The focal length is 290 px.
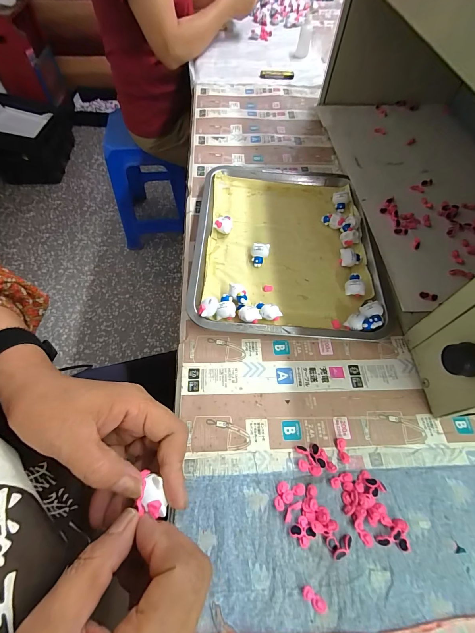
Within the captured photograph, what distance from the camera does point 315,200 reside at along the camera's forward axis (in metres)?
0.50

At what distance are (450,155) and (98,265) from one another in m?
1.30

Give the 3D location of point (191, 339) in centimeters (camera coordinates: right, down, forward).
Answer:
(-5.8, 2.8, 36.4)

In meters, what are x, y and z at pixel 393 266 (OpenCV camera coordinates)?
(0.224, -0.073, 0.425)

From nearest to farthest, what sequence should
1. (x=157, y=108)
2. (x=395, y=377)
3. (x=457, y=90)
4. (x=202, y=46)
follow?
(x=395, y=377) < (x=457, y=90) < (x=202, y=46) < (x=157, y=108)

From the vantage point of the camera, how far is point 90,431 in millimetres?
199

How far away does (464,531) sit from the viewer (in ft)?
0.93

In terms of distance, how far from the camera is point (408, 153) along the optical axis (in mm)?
571

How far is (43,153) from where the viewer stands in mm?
1482

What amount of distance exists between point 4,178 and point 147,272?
104.0 cm

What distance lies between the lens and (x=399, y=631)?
24.8cm

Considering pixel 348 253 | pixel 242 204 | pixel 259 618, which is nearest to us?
pixel 259 618

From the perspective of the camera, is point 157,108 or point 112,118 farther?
point 112,118

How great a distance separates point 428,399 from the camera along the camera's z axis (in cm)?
33.9

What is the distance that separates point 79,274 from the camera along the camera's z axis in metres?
1.30

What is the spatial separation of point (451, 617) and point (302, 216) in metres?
0.48

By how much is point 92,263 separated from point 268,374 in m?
1.26

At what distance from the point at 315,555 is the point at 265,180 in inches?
20.31

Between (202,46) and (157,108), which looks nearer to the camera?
(202,46)

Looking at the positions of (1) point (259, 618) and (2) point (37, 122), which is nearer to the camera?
(1) point (259, 618)

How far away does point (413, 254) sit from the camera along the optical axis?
1.442 ft

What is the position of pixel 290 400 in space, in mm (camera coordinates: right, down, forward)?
(59, 94, 335)

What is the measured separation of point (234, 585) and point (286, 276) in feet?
1.11
